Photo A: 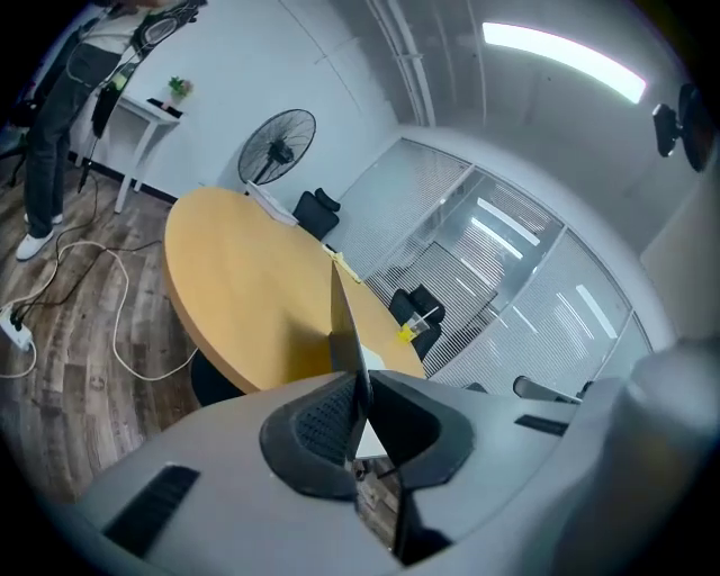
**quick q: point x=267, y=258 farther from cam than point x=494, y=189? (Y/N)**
N

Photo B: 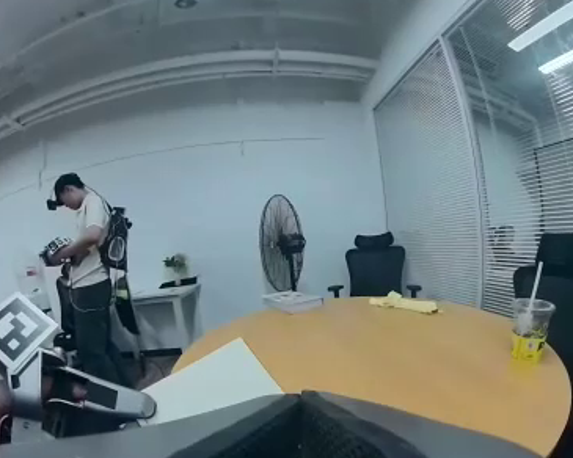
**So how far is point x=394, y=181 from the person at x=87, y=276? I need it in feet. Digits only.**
7.9

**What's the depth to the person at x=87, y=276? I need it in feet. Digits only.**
3.9

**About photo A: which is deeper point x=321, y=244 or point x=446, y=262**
point x=446, y=262

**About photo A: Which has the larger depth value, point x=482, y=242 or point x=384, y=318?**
point x=482, y=242

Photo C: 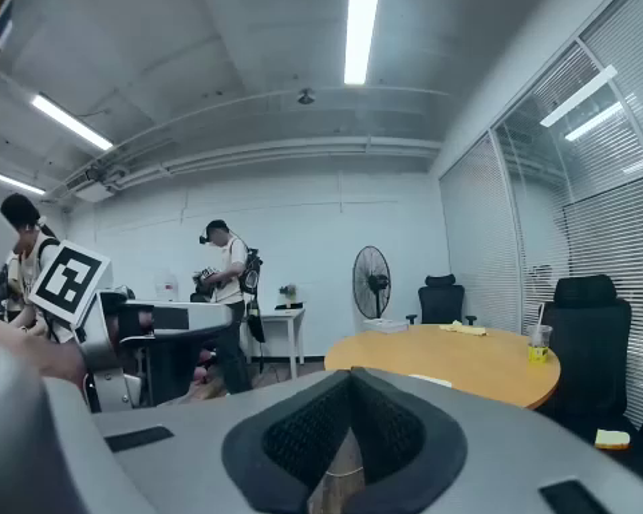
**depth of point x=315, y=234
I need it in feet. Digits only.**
8.6

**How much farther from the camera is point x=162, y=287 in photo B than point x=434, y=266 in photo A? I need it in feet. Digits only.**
2.1

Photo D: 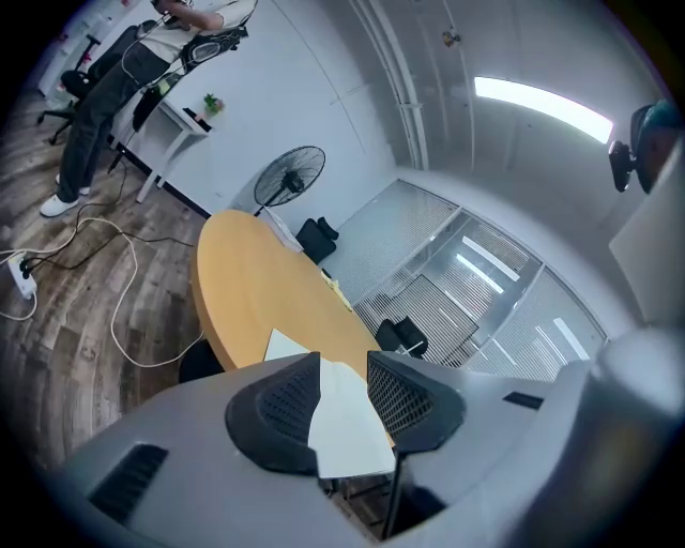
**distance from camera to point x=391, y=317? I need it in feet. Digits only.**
4.8

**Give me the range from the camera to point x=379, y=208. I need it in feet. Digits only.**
6.9

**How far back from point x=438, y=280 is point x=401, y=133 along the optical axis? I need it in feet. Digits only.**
1.8

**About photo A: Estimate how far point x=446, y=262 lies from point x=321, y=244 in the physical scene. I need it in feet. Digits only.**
3.5

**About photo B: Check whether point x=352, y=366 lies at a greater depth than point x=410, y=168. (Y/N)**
N

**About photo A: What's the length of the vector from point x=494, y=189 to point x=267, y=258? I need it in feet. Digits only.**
6.5

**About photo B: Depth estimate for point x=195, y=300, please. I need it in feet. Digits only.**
7.1

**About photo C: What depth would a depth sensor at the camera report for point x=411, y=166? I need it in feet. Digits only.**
8.7

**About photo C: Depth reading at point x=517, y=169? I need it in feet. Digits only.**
3.5

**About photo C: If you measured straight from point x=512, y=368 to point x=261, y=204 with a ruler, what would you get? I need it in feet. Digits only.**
9.7

